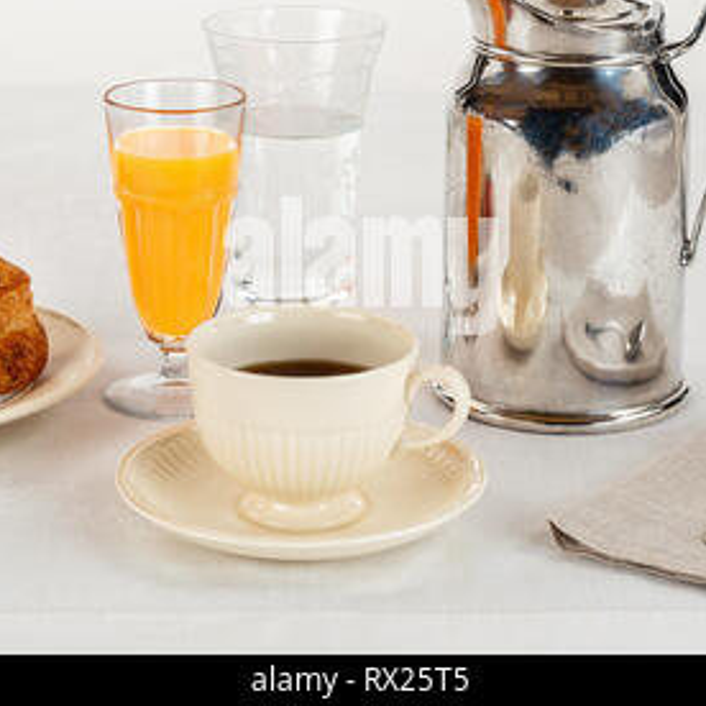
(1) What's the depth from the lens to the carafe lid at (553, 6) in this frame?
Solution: The camera is 127.6 cm from the carafe lid at (553, 6).
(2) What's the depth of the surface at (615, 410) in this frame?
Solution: The camera is 130.5 cm from the surface at (615, 410).
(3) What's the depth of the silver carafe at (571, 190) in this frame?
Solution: The camera is 127.5 cm from the silver carafe at (571, 190).
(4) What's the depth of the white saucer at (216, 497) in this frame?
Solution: The camera is 120.4 cm from the white saucer at (216, 497).
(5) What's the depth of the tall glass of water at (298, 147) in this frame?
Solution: The camera is 140.6 cm from the tall glass of water at (298, 147).
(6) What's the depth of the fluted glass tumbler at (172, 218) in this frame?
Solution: The camera is 132.0 cm from the fluted glass tumbler at (172, 218).
